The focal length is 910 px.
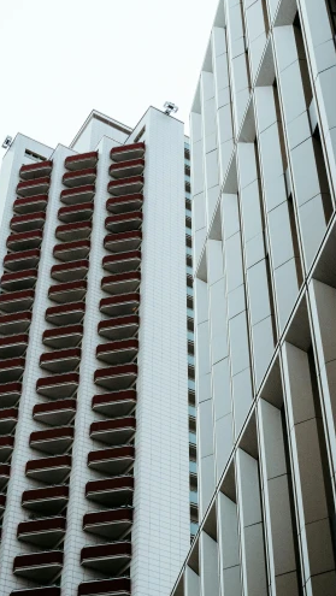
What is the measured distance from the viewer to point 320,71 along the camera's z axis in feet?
63.0

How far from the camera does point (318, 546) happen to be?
15249mm

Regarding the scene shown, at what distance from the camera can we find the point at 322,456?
54.8 feet

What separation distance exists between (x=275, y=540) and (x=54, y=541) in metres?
44.8

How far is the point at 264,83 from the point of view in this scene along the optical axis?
26.3 m

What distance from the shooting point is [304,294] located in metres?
18.2

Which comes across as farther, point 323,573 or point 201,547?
point 201,547

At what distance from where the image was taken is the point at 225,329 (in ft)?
87.0

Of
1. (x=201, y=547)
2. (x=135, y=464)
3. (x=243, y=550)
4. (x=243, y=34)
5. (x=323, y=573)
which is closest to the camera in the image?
(x=323, y=573)

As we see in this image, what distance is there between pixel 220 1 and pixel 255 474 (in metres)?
20.8

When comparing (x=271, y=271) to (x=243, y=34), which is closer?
(x=271, y=271)

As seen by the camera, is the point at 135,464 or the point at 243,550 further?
the point at 135,464

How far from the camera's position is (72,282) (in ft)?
248

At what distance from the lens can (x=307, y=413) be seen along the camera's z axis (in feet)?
57.4

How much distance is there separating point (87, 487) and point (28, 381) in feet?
36.2

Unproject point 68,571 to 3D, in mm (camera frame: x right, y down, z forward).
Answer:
(-6314, 17263, 57312)

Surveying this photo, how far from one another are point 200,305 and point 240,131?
22.7ft

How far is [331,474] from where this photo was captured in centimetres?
1482

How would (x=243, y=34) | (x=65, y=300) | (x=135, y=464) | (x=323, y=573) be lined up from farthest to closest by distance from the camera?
(x=65, y=300)
(x=135, y=464)
(x=243, y=34)
(x=323, y=573)

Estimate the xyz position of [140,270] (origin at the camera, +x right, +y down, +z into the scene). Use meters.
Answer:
(-2.29, -2.28, 75.88)

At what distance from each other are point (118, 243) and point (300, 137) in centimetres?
5787

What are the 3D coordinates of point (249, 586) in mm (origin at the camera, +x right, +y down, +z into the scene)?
(1703, 6013, 18798)

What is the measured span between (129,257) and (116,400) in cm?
1516
